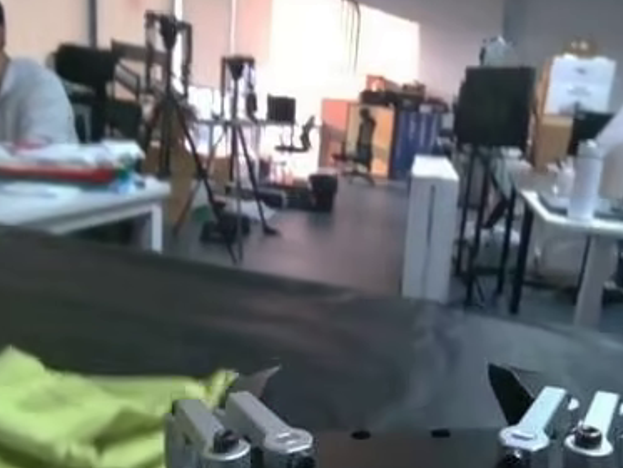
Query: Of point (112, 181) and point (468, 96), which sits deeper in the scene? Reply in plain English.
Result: It's point (468, 96).
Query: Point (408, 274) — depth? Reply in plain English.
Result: The depth is 136 cm.
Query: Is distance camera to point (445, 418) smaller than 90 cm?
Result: yes
